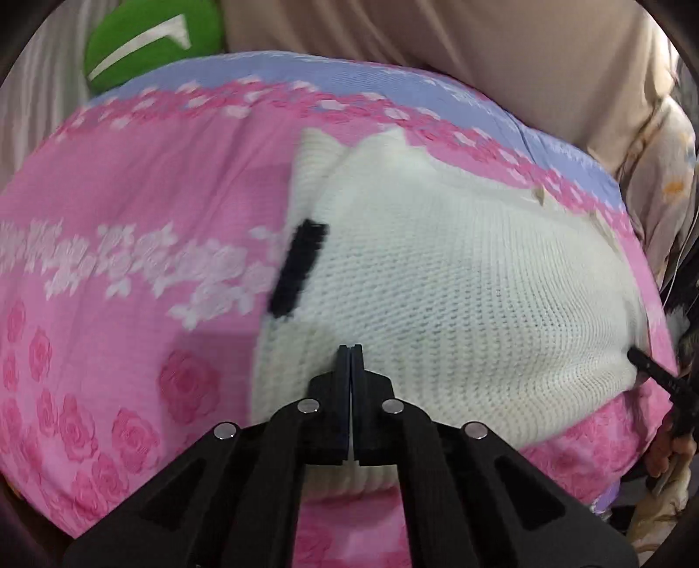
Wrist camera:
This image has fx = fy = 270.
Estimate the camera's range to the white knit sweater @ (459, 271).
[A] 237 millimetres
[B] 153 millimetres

B

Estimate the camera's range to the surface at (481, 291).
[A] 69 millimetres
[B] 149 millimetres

B

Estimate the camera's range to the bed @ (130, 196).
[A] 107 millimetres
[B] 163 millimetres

B

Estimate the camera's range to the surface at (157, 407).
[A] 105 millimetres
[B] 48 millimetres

A

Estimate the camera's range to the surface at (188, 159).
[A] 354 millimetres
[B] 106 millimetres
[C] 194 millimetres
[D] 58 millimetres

C

